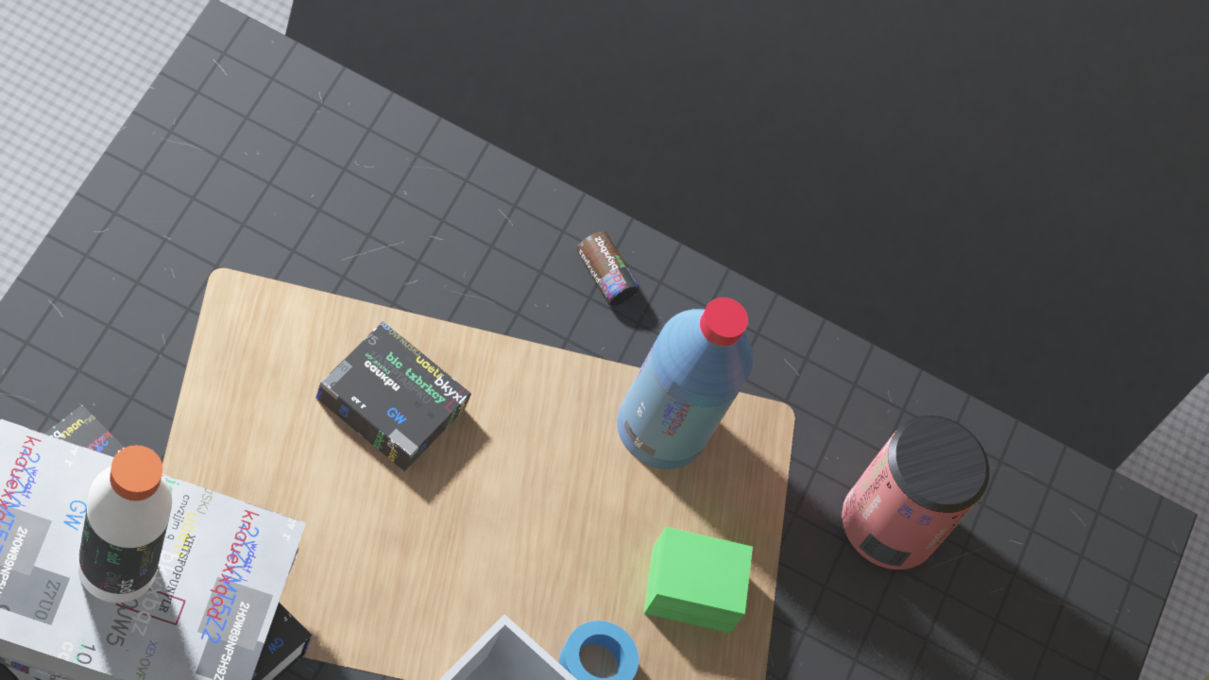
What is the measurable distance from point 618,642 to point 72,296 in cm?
45.1

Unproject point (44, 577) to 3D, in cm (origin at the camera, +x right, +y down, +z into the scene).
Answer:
(-35.2, 14.9, 165.3)

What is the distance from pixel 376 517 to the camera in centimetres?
181.4

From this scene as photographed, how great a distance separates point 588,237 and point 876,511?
296 mm

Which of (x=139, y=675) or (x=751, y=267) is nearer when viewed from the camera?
(x=139, y=675)

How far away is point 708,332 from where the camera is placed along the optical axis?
1.755 metres

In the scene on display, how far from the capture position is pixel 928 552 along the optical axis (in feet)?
6.134

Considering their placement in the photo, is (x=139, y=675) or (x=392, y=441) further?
(x=392, y=441)

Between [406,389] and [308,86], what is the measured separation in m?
0.272

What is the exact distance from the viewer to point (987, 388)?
2.389 meters

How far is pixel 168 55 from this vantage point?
2.965 meters

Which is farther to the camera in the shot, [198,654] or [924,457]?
[924,457]

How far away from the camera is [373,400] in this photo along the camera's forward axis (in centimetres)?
182.6

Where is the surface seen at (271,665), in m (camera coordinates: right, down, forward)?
(-0.216, 0.211, 1.707)

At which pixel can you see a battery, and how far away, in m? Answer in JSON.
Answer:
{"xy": [607, 268], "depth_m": 1.924}

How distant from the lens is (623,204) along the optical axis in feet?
7.873

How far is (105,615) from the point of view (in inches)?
65.00

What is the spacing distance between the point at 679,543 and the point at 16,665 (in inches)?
17.98
